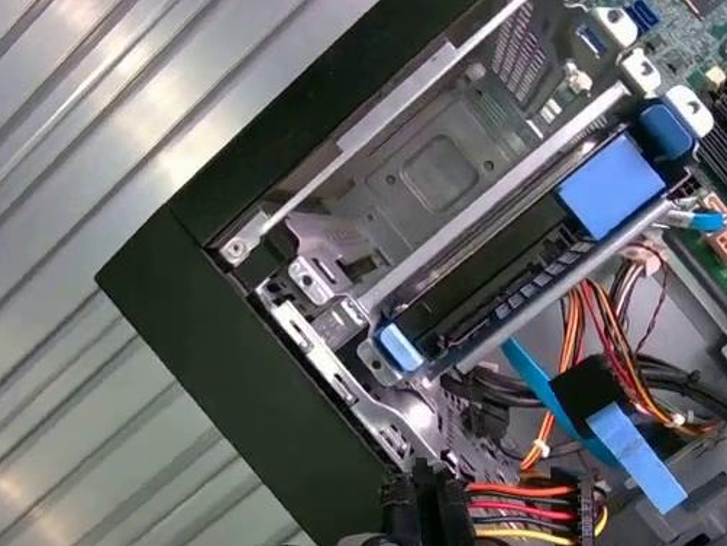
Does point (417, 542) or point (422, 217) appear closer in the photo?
point (417, 542)

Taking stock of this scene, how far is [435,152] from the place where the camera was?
33.3 cm

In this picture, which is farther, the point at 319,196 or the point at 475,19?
the point at 319,196

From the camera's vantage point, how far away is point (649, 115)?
166 mm

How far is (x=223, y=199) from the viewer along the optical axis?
6.97 inches

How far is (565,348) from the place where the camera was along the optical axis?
27.5cm

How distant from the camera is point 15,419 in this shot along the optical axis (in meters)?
0.395

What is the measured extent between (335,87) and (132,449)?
31.2 cm

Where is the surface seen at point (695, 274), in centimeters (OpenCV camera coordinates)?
(18.4, 0.1, 31.0)

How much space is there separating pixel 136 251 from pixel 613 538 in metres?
0.289

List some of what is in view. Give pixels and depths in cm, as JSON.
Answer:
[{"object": "blue plastic carrier", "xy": [613, 183], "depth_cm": 17.4}]

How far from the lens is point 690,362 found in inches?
12.51

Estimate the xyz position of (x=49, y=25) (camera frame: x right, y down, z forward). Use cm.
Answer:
(-19.7, -15.5, 36.4)

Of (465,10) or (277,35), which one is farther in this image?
(277,35)

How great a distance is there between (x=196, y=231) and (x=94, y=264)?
0.233 meters

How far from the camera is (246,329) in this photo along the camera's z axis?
0.592 ft

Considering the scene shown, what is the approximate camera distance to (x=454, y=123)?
33.0 centimetres

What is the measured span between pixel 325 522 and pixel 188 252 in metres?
0.096
